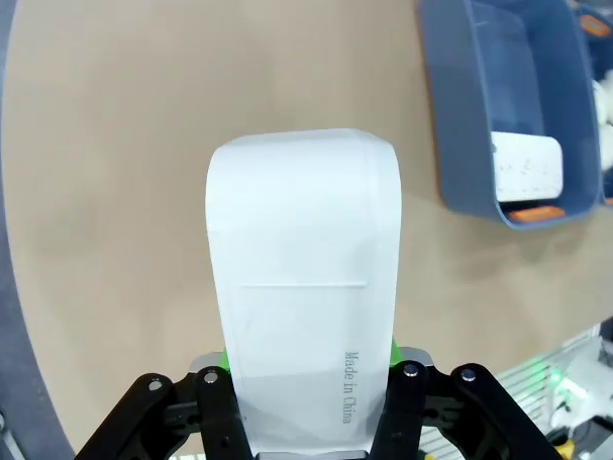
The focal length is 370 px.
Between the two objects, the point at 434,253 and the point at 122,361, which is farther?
the point at 434,253

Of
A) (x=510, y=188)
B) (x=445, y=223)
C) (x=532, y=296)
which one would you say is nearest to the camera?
(x=510, y=188)

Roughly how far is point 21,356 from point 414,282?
4.449 ft

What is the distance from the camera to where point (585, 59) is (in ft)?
1.024

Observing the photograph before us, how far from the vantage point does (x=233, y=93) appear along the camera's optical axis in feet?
1.016

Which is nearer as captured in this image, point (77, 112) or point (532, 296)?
point (77, 112)

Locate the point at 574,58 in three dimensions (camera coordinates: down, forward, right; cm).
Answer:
(-20.9, 32.4, 32.4)

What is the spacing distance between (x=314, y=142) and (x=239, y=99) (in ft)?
0.828

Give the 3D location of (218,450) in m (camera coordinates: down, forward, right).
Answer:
(0.053, 0.075, -0.021)

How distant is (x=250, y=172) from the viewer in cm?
8.2

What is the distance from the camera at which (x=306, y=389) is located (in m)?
0.096

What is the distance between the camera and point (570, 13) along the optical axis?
305 millimetres

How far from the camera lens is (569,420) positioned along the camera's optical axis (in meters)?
0.639

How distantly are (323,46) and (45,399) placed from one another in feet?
4.776

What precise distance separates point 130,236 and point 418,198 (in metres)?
0.285

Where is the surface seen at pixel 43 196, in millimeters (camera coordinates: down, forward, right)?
(-30, 272, -239)

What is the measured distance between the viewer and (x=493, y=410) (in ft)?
0.267

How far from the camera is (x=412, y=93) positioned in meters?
0.357

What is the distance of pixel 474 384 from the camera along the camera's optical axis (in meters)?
0.093

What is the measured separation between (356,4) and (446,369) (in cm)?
43.1

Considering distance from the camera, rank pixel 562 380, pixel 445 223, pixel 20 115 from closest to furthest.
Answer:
1. pixel 20 115
2. pixel 445 223
3. pixel 562 380

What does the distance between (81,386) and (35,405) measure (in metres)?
1.190
